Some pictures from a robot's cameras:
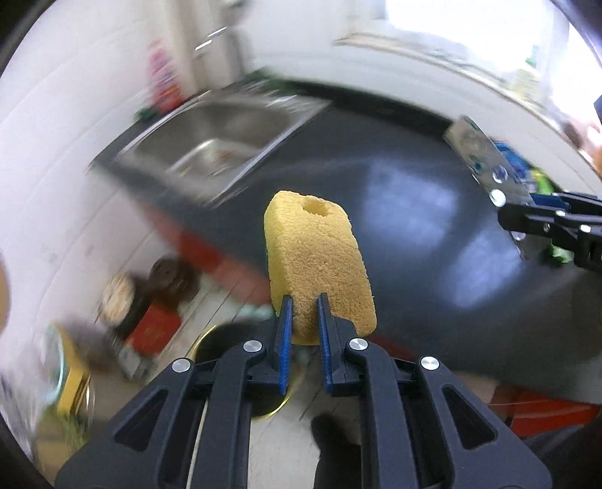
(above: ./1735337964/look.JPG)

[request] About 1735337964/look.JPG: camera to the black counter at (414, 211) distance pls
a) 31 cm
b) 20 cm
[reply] a
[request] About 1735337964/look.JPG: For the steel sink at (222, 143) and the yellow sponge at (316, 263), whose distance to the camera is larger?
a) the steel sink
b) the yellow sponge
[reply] a
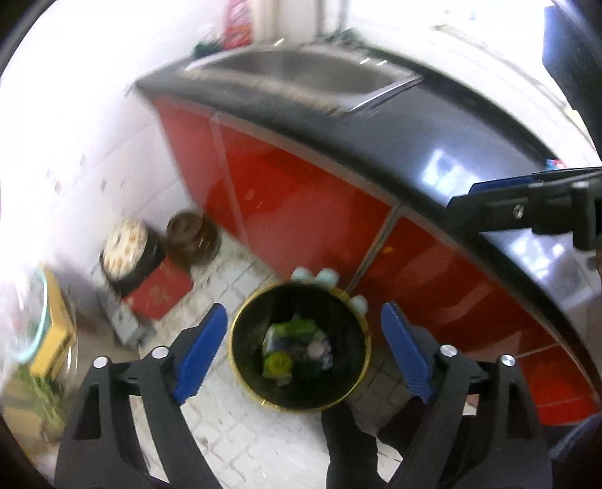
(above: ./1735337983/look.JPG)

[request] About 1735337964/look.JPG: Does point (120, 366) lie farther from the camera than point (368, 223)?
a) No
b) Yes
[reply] b
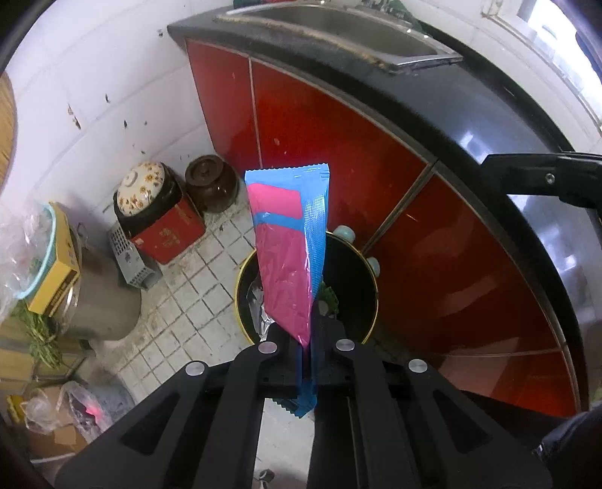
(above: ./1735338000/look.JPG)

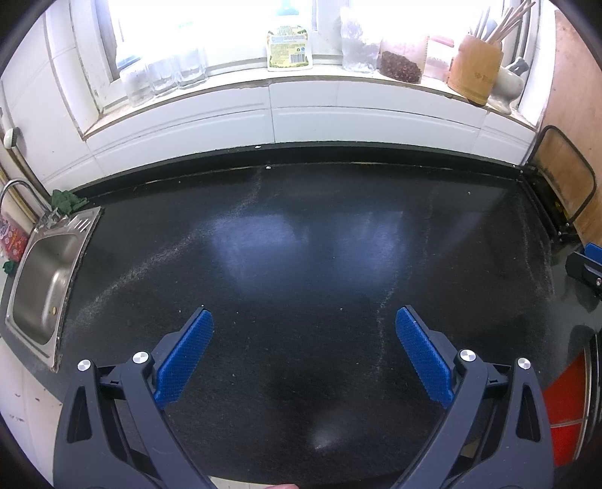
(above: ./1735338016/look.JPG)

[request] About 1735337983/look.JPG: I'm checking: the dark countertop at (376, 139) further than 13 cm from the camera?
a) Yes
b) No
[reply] a
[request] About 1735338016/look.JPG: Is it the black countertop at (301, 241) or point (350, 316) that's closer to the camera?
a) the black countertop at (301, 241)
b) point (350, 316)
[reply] b
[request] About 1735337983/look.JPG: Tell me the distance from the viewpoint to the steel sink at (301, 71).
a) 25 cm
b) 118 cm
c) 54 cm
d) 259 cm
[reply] c
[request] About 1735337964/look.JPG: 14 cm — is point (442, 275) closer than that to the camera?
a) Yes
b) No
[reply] b
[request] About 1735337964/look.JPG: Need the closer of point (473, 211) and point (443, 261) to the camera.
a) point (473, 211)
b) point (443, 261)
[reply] b
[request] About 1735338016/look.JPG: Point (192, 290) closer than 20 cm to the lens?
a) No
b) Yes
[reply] a
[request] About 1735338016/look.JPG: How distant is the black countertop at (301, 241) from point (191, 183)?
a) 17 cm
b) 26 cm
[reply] b
